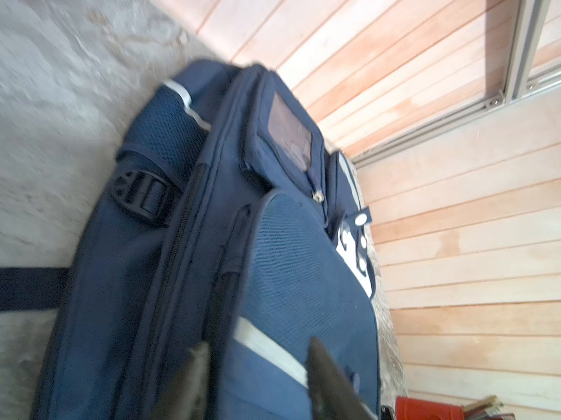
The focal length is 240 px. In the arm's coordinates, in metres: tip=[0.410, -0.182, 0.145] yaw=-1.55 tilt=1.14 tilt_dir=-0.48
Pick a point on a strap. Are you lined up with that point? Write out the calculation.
Strap: at (26, 295)
Where the gripper would land if it went straight down: (229, 351)
Offset right in the image ≈ -0.066 m
Offset up in the image ≈ 0.028 m
Image right, in the arm's axes = (cos(yaw), sin(yaw)) = (cos(-1.55), sin(-1.55)) = (0.021, -1.000)
Image up, in the arm's axes = (-sin(yaw), cos(yaw)) = (1.000, 0.021)
Move = offset right * image right + offset up * image up = -0.066 * (0.021, -1.000) + 0.028 * (1.000, 0.021) = (0.027, 0.067) m
New position = tip + move = (0.410, -0.182) + (0.027, 0.067) = (0.437, -0.115) m
Distance to move = sqrt(0.027^2 + 0.067^2) = 0.072 m
Lined up (within 0.02 m)? 0.072 >= 0.02, so no
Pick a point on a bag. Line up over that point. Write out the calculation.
Bag: at (222, 264)
Where the gripper would land if it went straight down: (229, 351)
Offset right in the image ≈ 0.008 m (measured in the arm's xy plane; from this camera angle, the point appears left of the landing spot)
Offset up in the image ≈ 0.041 m
Image right, in the arm's axes = (cos(yaw), sin(yaw)) = (cos(-1.55), sin(-1.55)) = (0.021, -1.000)
Image up, in the arm's axes = (-sin(yaw), cos(yaw)) = (1.000, 0.021)
Move = offset right * image right + offset up * image up = 0.008 * (0.021, -1.000) + 0.041 * (1.000, 0.021) = (0.041, -0.007) m
New position = tip + move = (0.410, -0.182) + (0.041, -0.007) = (0.451, -0.189) m
Distance to move = sqrt(0.041^2 + (-0.007)^2) = 0.042 m
Lined up before the move (within 0.02 m)? 0.042 >= 0.02, so no
